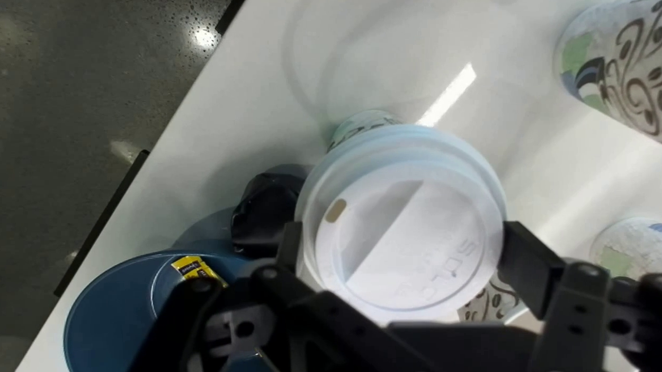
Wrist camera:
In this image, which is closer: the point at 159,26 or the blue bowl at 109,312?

the blue bowl at 109,312

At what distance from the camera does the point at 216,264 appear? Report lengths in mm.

approximately 293 mm

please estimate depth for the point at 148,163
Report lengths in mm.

approximately 270 mm

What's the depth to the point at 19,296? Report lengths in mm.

approximately 1399 mm

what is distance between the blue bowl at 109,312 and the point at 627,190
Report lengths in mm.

approximately 379 mm

